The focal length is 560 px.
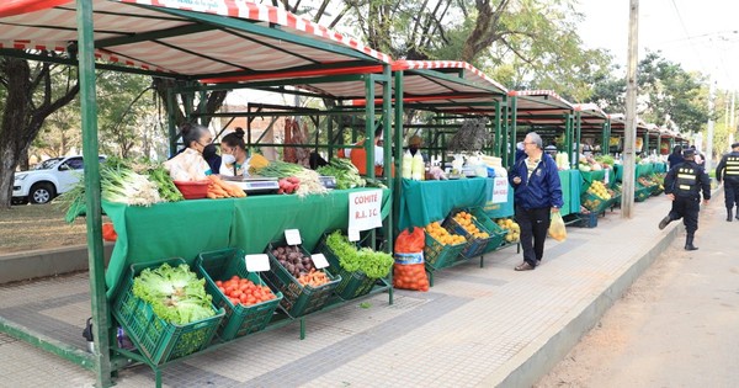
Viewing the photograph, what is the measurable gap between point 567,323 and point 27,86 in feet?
42.7

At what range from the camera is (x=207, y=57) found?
586cm

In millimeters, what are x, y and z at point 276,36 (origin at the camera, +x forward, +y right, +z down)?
(4621, -769, -1304)

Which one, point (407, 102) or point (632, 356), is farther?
point (407, 102)

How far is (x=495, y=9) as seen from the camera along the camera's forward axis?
15609mm

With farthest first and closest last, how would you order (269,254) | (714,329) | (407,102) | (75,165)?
(75,165) > (407,102) > (714,329) > (269,254)

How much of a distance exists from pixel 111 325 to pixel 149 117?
1319 inches

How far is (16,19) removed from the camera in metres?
4.41

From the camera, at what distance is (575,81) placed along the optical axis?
19656 millimetres

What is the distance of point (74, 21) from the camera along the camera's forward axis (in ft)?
15.0

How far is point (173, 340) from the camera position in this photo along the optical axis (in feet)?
11.7

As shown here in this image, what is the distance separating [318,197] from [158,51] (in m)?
2.28

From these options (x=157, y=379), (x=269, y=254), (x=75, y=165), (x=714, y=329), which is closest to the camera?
(x=157, y=379)

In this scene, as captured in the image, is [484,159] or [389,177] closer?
[389,177]

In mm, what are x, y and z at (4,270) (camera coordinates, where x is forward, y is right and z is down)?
(6648, -4347, 909)

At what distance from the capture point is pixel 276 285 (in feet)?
15.9

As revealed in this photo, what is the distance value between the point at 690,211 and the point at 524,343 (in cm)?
723

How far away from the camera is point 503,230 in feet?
27.0

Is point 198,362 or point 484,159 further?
point 484,159

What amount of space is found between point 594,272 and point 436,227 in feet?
8.18

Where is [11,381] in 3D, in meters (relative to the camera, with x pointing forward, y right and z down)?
(3.98, -2.55, 1.33)

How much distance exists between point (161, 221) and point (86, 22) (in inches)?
53.1

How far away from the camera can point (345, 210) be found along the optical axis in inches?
219
